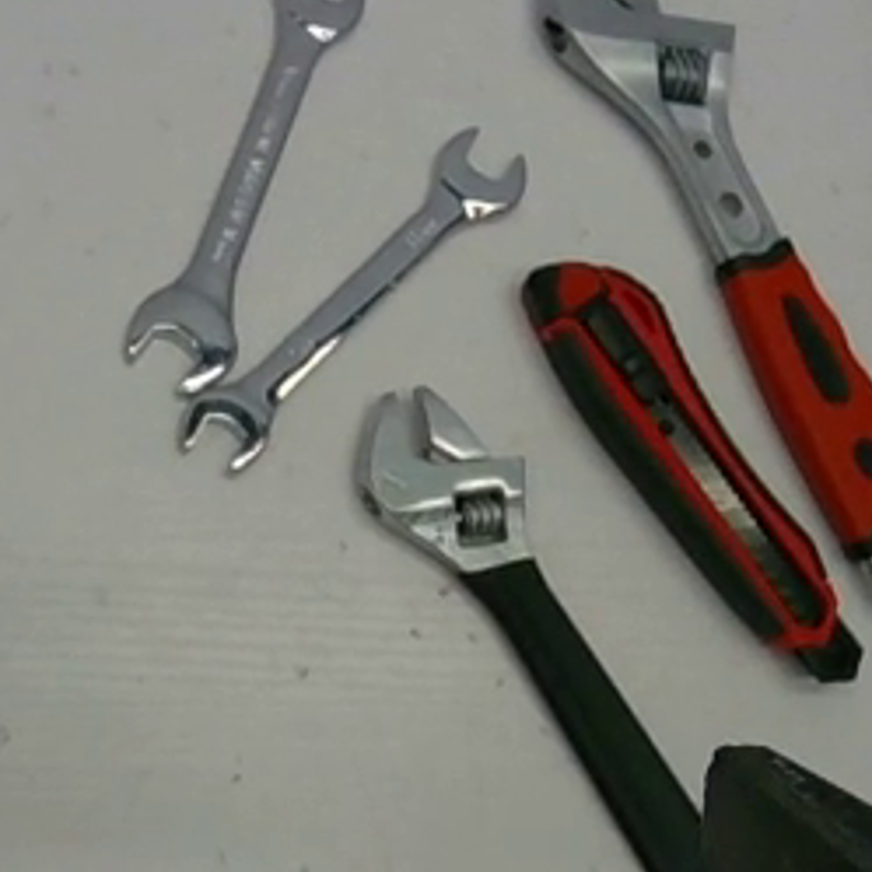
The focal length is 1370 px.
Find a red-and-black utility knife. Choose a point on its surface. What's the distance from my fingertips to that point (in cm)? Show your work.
Where the fingertips would meet: pixel (290, 775), depth: about 14.9 cm
Red-and-black utility knife: pixel (604, 327), depth: about 41.8 cm
Ahead = object depth - fingertip depth = 41.8 - 14.9 = 26.9 cm
Right of the fingertips: about 8.5 cm
Down from the fingertips: about -10.7 cm
Straight-line distance = sqrt(ahead^2 + right^2 + down^2) = sqrt(26.9^2 + 8.5^2 + (-10.7)^2) = 30.2 cm
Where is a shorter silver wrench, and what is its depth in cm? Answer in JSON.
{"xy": [464, 194], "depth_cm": 43.3}
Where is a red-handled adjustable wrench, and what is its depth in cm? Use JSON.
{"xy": [660, 64], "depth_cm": 45.2}
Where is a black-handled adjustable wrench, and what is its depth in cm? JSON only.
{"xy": [432, 485], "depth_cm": 40.3}
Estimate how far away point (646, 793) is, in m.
0.406
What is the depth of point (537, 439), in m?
0.428
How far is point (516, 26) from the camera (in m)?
0.453
